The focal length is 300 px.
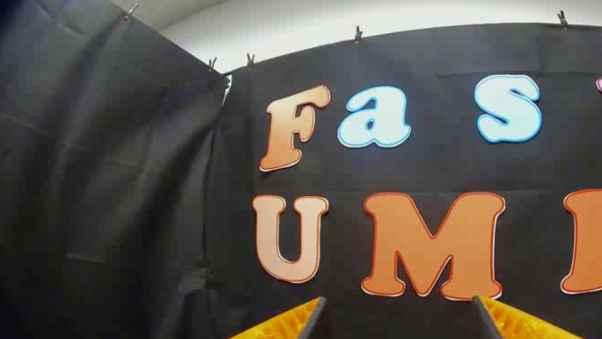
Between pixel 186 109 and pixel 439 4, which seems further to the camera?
pixel 186 109

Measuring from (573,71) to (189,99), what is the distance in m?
1.48

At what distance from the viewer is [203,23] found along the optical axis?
1.93 meters

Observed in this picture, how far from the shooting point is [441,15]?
93.5 centimetres

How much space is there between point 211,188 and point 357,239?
2.246ft

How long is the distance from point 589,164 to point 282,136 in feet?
3.14

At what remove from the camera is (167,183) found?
1103mm

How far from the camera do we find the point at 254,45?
4.769ft

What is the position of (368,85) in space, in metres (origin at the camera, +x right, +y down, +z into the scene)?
(0.208, -0.318, 0.920)

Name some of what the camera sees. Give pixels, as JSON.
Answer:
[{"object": "black cloth wall", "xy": [115, 202]}]

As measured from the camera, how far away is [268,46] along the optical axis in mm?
1388

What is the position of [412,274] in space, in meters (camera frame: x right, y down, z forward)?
(0.255, 0.294, 0.636)

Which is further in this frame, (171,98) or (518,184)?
(171,98)

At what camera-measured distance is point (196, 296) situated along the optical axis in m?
1.01

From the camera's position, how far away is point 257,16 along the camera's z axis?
61.57 inches

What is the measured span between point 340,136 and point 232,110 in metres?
0.62

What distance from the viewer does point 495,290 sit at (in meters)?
0.51

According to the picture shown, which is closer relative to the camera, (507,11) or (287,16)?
(507,11)
